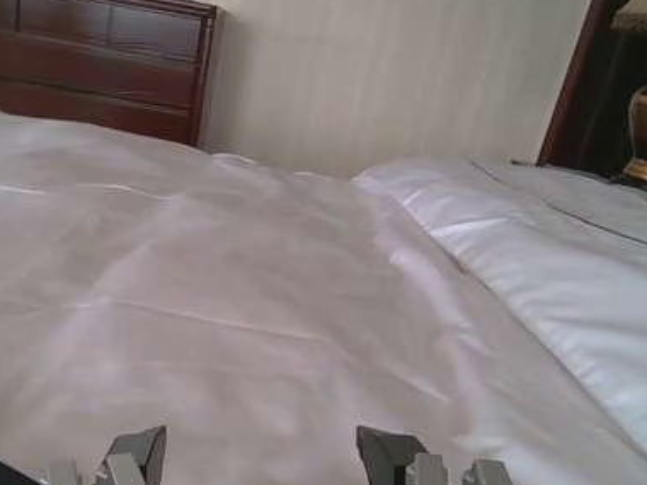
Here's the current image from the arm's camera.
What distance is the point at (x=477, y=344) from the camera at?
A: 43 inches B: 23 inches
-> B
What distance is the point at (x=496, y=307) from the camera at?
A: 56 inches B: 27 inches C: 6 inches D: 13 inches
-> B
What distance is the point at (x=480, y=12) from the camera at?
A: 254 inches B: 59 inches C: 123 inches
-> C
